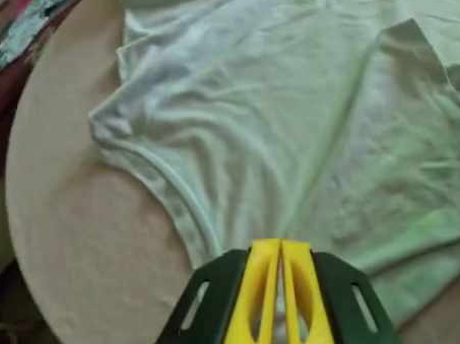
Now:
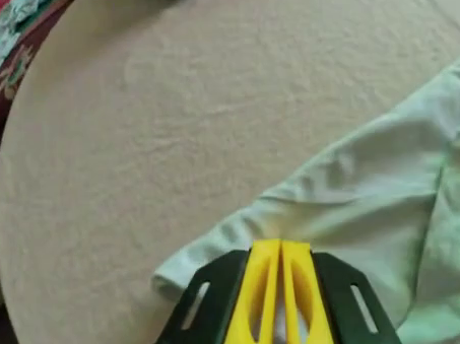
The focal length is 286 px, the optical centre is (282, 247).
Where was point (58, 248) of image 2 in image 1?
[47, 143]
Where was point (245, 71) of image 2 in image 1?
[181, 24]
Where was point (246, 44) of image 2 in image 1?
[187, 8]
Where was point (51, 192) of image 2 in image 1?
[51, 111]
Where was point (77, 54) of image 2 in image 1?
[84, 26]
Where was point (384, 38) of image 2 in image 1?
out of view
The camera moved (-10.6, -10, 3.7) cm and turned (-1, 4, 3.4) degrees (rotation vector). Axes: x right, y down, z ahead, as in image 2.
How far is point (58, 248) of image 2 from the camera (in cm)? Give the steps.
Match in image 1: (47, 143)
Lens distortion: too large to triangulate
Depth by eye ≈ 17.8 cm
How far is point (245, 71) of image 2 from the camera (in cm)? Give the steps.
Match in image 1: (181, 24)
Lens distortion: too large to triangulate
Depth by eye ≈ 18.2 cm
